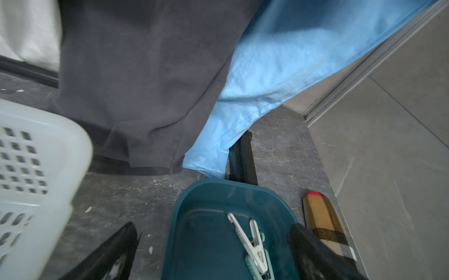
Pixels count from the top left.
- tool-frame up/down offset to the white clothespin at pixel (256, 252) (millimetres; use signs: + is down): 131
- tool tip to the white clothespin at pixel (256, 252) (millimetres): 155
